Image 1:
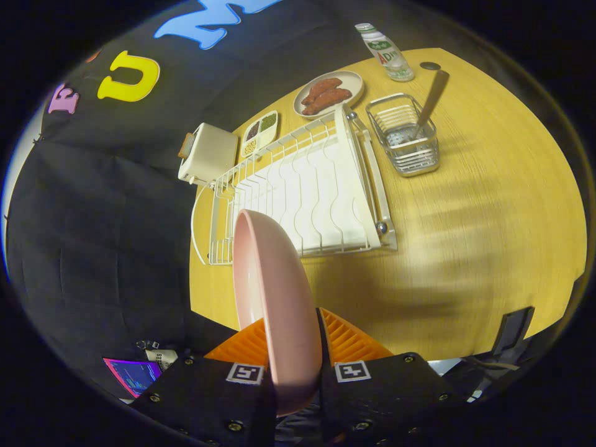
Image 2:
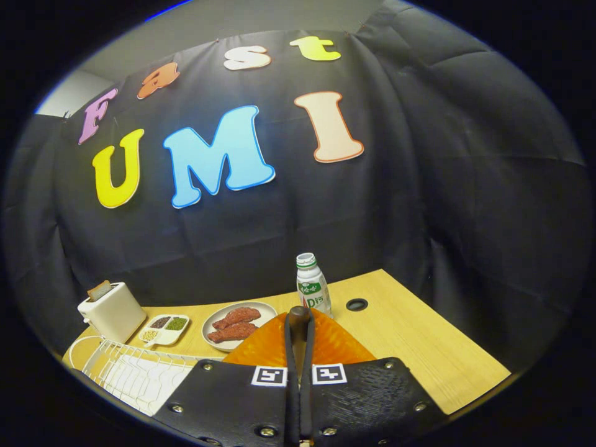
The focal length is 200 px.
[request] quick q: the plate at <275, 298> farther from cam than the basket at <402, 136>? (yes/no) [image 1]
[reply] no
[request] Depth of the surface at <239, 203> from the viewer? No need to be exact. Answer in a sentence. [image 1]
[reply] The surface at <239, 203> lies at roughly 536 mm from the camera.
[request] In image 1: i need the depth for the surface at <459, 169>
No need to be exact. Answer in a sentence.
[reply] The camera is separated from the surface at <459, 169> by 220 mm.
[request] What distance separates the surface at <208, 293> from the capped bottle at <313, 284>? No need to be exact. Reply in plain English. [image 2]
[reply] Straight-line distance, the surface at <208, 293> to the capped bottle at <313, 284>: 455 mm.
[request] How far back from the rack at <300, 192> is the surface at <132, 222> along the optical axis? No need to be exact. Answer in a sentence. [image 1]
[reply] The front-to-back separation from the rack at <300, 192> back to the surface at <132, 222> is 414 mm.
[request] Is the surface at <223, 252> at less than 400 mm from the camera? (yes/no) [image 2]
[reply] no
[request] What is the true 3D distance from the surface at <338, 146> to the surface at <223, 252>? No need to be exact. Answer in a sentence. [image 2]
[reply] The distance from the surface at <338, 146> to the surface at <223, 252> is 527 mm.
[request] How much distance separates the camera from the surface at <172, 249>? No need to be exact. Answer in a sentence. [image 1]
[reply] In camera coordinates, the surface at <172, 249> has a depth of 979 mm.
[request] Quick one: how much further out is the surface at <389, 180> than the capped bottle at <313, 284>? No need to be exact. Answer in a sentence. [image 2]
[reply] The difference in camera distance, the surface at <389, 180> minus the capped bottle at <313, 284>, is 253 mm.
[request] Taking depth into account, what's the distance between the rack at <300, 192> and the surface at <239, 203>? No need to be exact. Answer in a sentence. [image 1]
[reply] The 3D distance between the rack at <300, 192> and the surface at <239, 203> comes to 217 mm.
